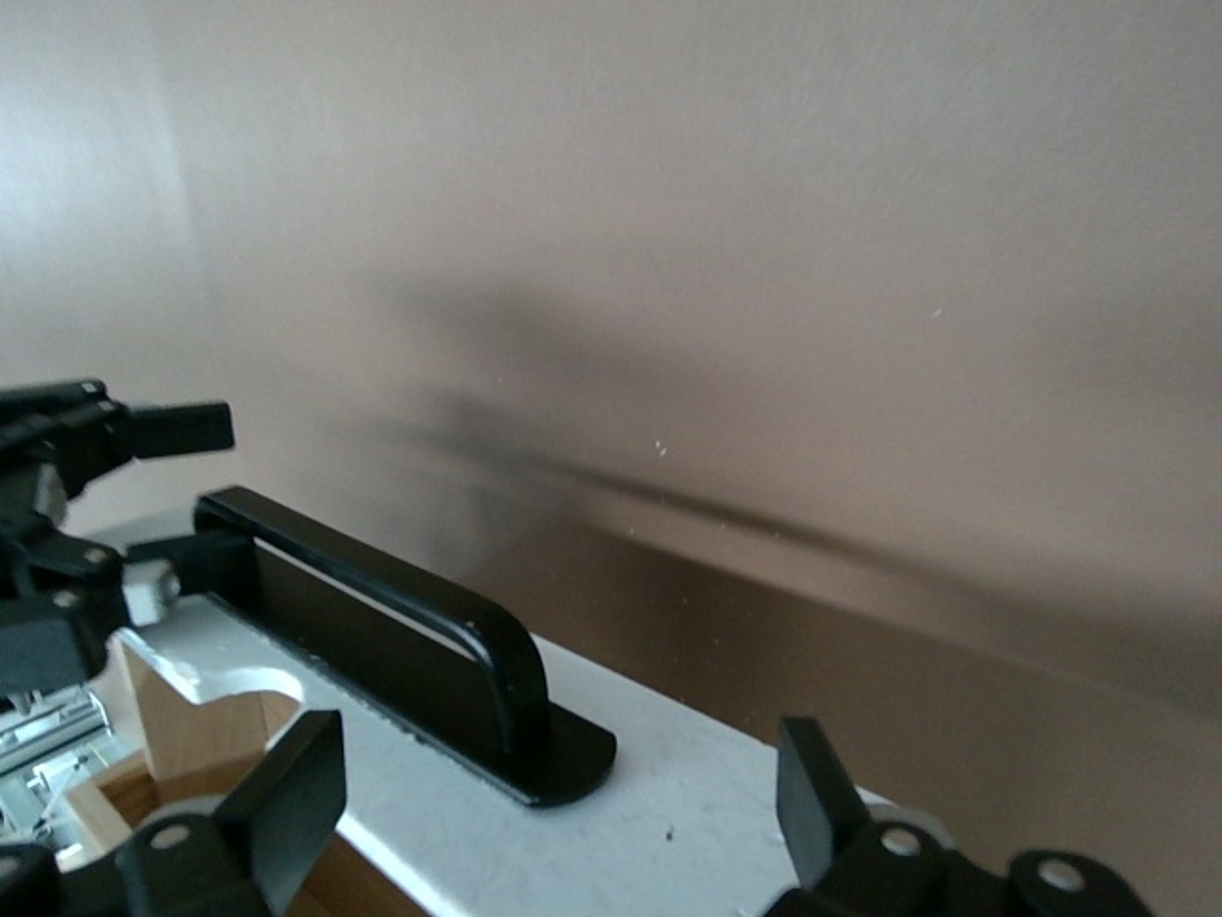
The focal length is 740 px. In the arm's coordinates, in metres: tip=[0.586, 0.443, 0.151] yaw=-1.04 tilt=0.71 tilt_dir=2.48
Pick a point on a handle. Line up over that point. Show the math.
Handle: pixel (382, 595)
Where the gripper would land: (834, 510)
Error right in the picture ≈ -0.080 m
Error up in the picture ≈ 0.002 m
Picture right, in the arm's axes = (cos(yaw), sin(yaw)) = (cos(-1.04), sin(-1.04)) = (0.506, -0.862)
Picture up, in the arm's axes = (-sin(yaw), cos(yaw)) = (0.862, 0.506)
Move = error right × picture right + error up × picture up = -0.080 × (0.506, -0.862) + 0.002 × (0.862, 0.506) = (-0.039, 0.070) m
Goal = tip + move = (0.586, 0.443) + (-0.039, 0.070) = (0.547, 0.513) m
Length of the move = √((-0.039)² + 0.070²) = 0.080 m
Lined up before moving (within 0.02 m)? 0.080 ≥ 0.02, so no
